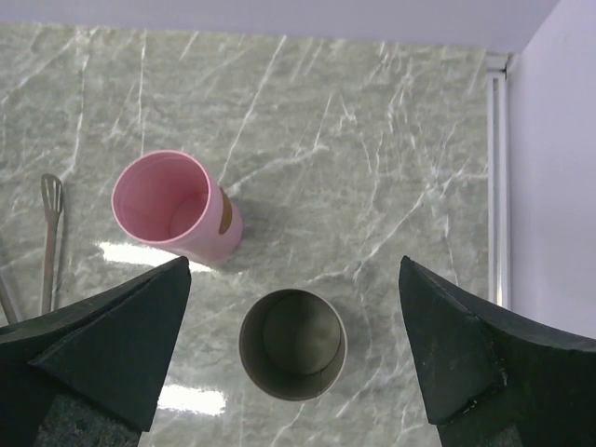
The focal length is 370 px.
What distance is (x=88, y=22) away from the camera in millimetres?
627

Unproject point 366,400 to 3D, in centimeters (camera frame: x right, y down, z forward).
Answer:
(7.9, 23.1, 47.0)

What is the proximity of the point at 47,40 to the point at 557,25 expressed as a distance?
796 millimetres

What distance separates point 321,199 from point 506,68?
36.5 centimetres

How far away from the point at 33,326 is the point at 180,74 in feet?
1.961

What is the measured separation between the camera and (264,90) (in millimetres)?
581

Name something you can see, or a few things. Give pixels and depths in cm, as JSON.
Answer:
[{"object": "grey container", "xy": [293, 345], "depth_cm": 47.4}, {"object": "pink container", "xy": [172, 206], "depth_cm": 51.1}]

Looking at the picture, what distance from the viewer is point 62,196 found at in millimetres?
557

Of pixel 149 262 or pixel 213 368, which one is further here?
pixel 149 262

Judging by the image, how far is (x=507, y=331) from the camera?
0.248 feet

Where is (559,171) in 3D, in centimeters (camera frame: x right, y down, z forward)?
(31.9, -6.3, 45.5)

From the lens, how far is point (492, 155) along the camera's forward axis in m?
0.539

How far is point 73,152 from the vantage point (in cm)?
57.4

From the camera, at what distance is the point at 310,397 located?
33.8 centimetres

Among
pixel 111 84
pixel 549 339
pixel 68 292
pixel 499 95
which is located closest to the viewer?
pixel 549 339

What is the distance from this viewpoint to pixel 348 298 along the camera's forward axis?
0.501m

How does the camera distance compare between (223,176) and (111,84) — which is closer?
(223,176)

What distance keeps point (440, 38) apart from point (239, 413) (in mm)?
624
